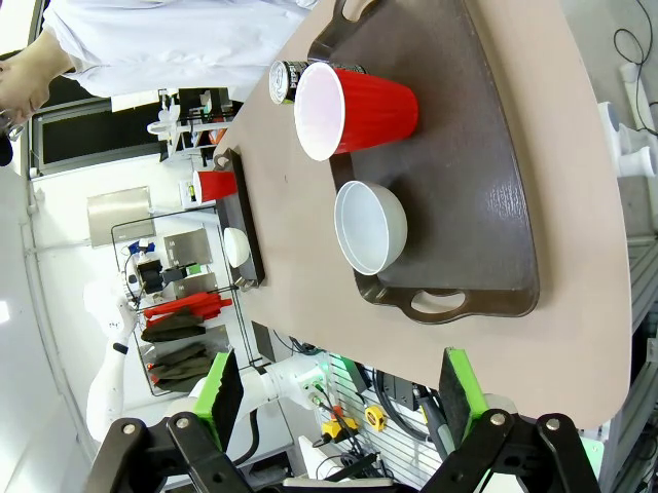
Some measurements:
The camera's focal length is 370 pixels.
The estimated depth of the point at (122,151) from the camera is 4.30 m.
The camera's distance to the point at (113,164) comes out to 4.22 m.
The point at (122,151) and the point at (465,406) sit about 5.27 m from each other.
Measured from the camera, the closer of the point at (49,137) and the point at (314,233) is the point at (314,233).
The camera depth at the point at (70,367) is 3.71 m.
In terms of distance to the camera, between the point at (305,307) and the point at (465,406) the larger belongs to the point at (305,307).
